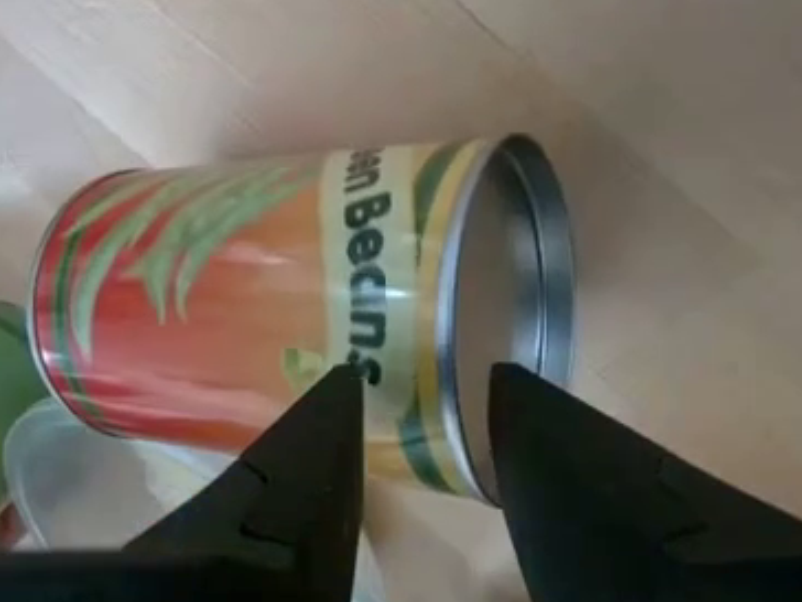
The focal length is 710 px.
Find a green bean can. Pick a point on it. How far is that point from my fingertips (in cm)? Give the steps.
Where the fingertips would meet: at (438, 399), depth ≈ 10.9 cm
Green bean can: at (291, 305), depth ≈ 11.6 cm
Ahead = object depth − fingertip depth = 11.6 − 10.9 = 0.7 cm
Right of the fingertips ≈ -2.3 cm
Down from the fingertips ≈ -1.4 cm
Straight-line distance = √(ahead² + right² + down²) = √(0.7² + (-2.3)² + (-1.4)²) = 2.8 cm
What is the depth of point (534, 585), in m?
0.088
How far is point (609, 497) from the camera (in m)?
0.068
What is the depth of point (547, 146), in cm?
14.4
